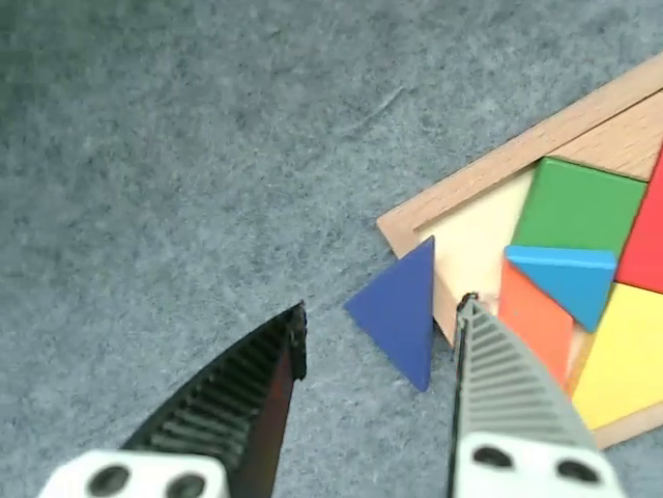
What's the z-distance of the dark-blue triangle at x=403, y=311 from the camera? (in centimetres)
17.4
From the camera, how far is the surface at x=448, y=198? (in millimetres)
170
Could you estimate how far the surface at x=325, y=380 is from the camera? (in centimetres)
20.1
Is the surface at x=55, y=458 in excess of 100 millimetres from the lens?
yep
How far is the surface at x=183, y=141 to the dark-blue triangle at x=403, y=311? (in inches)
4.3
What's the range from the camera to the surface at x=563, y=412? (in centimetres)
8.3
